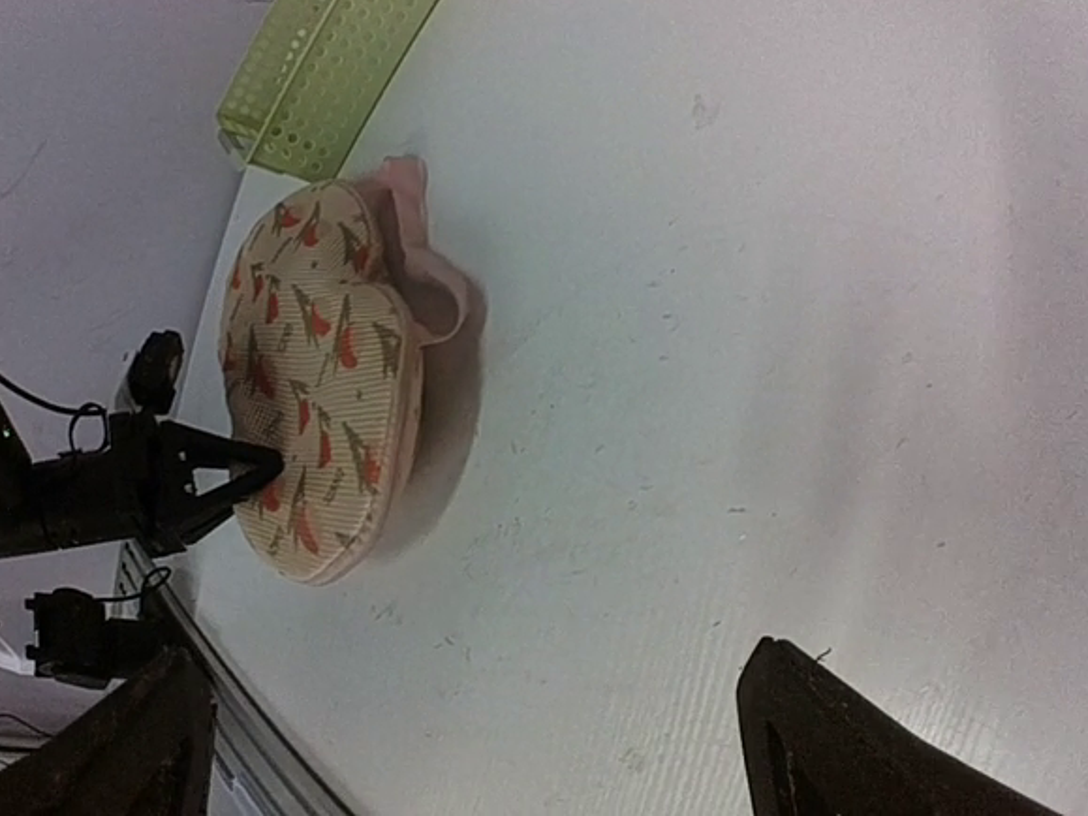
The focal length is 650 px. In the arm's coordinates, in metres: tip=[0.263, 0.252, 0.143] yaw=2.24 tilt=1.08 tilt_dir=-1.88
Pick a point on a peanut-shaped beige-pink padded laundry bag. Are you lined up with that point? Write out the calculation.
Peanut-shaped beige-pink padded laundry bag: at (341, 290)
Spot straight below the gripper: (800, 620)
Offset right in the image ≈ -0.211 m
Offset up in the image ≈ 0.186 m
Image right, in the arm's axes = (cos(yaw), sin(yaw)) = (cos(2.24), sin(2.24)) = (-0.620, 0.784)
Image up, in the arm's axes = (-sin(yaw), cos(yaw)) = (-0.784, -0.620)
Move = offset right × image right + offset up × image up = -0.211 × (-0.620, 0.784) + 0.186 × (-0.784, -0.620) = (-0.015, -0.281) m
Goal = tip + move = (0.263, 0.252) + (-0.015, -0.281) = (0.248, -0.029) m
Length of the move = √((-0.015)² + (-0.281)²) = 0.281 m
Lined up (within 0.02 m)? 0.281 ≥ 0.02, so no
